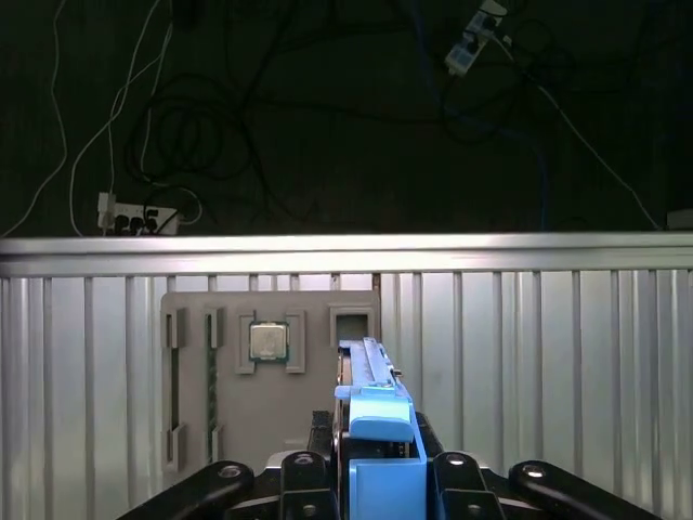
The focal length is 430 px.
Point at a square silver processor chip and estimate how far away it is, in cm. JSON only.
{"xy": [267, 335], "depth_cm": 39.6}
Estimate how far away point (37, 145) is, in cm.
123.8
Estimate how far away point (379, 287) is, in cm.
42.2
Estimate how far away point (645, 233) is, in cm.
42.5
